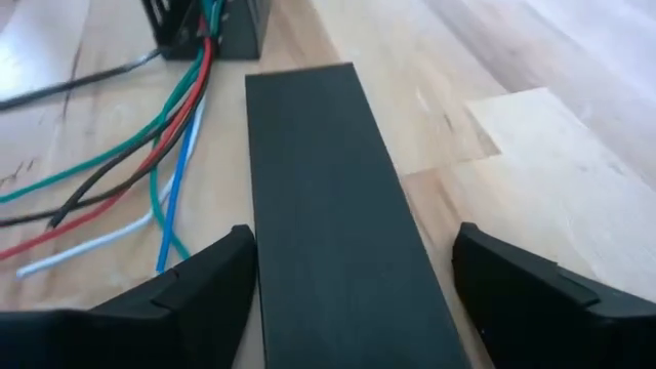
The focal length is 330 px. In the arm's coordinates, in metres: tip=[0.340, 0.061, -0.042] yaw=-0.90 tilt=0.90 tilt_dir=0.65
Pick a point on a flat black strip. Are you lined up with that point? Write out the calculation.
Flat black strip: at (328, 195)
Where the gripper would land if it went straight down: (359, 242)
Error right in the picture ≈ -0.010 m
Error up in the picture ≈ 0.009 m
Picture right, in the arm's axes = (cos(yaw), sin(yaw)) = (cos(-0.90), sin(-0.90)) = (0.622, -0.783)
Picture up, in the arm's axes = (-sin(yaw), cos(yaw)) = (0.783, 0.622)
Move = error right × picture right + error up × picture up = -0.010 × (0.622, -0.783) + 0.009 × (0.783, 0.622) = (0.001, 0.013) m
Goal = tip + move = (0.340, 0.061) + (0.001, 0.013) = (0.341, 0.074) m
Length of the move = √(0.001² + 0.013²) = 0.013 m
Lined up (within 0.02 m)? 0.013 < 0.02, so yes
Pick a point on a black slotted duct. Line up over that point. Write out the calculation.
Black slotted duct: at (242, 31)
Where the gripper would land if it went straight down: (359, 242)
Error right in the picture ≈ -0.048 m
Error up in the picture ≈ 0.091 m
Picture right, in the arm's axes = (cos(yaw), sin(yaw)) = (cos(-0.90), sin(-0.90)) = (0.622, -0.783)
Picture up, in the arm's axes = (-sin(yaw), cos(yaw)) = (0.783, 0.622)
Move = error right × picture right + error up × picture up = -0.048 × (0.622, -0.783) + 0.091 × (0.783, 0.622) = (0.041, 0.094) m
Goal = tip + move = (0.340, 0.061) + (0.041, 0.094) = (0.381, 0.155) m
Length of the move = √(0.041² + 0.094²) = 0.103 m
Already lined up (within 0.02 m)? 0.103 ≥ 0.02, so no
